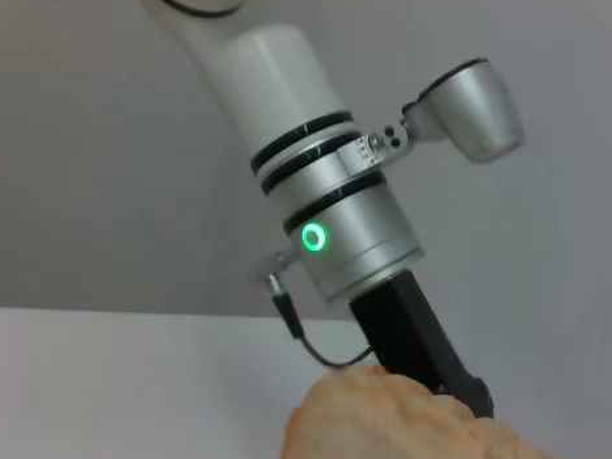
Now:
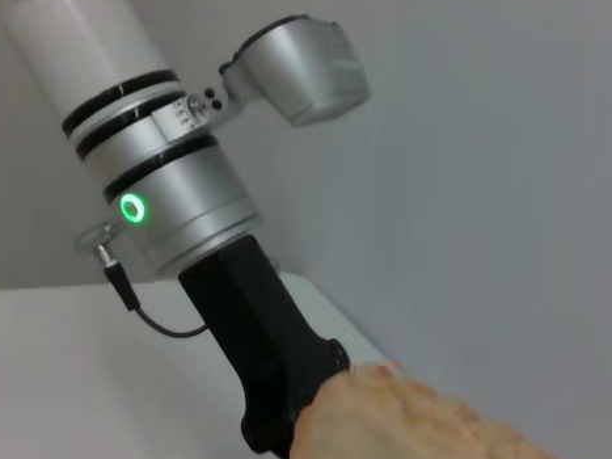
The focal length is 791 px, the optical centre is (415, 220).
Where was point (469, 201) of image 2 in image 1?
[602, 251]
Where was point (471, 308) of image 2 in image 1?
[597, 360]
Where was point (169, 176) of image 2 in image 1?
[345, 210]
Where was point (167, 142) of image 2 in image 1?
[348, 176]
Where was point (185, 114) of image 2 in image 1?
[366, 151]
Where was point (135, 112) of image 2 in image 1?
[317, 149]
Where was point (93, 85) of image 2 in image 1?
[282, 125]
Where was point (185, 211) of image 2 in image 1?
[359, 243]
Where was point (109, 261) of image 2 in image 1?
[278, 290]
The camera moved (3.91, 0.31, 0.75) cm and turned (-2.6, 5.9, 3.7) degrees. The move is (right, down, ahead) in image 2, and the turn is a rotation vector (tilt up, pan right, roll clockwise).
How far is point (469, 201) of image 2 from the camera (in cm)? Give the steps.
In image 1: (602, 251)
Lens distortion: small
Corrected for the turn = (602, 251) rotated by (2.6, -5.9, -3.7) degrees = (518, 206)
Parallax in x = 518 − 469 = 49 px
Pixels from centre = 518 − 415 = 103 px
Depth = (focal length × move right − pixels from centre × move ahead) / parallax = (791 × 3.91 − 103 × 0.75) / 49 = (3092.81 − 77.25) / 49 = 3015.56 / 49 = 61.5 cm
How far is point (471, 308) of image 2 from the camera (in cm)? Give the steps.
In image 1: (597, 360)
Lens distortion: small
Corrected for the turn = (597, 360) rotated by (2.6, -5.9, -3.7) degrees = (519, 312)
Parallax in x = 519 − 471 = 48 px
Pixels from centre = 519 − 415 = 104 px
Depth = (focal length × move right − pixels from centre × move ahead) / parallax = (791 × 3.91 − 104 × 0.75) / 48 = (3092.81 − 78) / 48 = 3014.81 / 48 = 62.8 cm
